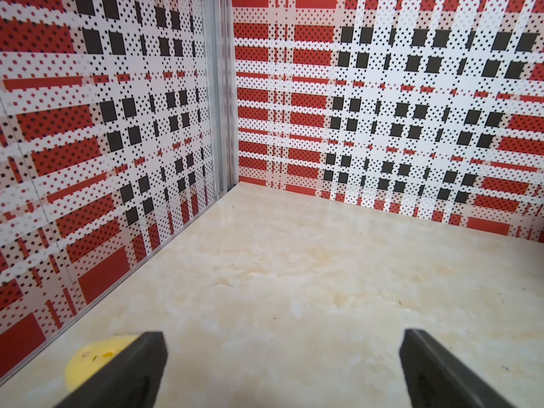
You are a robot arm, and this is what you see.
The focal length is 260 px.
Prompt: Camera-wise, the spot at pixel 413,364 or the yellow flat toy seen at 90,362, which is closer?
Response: the spot at pixel 413,364

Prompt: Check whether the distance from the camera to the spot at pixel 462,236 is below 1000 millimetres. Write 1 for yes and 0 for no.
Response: 1

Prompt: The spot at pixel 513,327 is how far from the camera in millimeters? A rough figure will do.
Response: 264 millimetres

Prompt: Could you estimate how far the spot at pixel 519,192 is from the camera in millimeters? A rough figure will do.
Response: 428 millimetres

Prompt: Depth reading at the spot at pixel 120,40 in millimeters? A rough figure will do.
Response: 298 millimetres

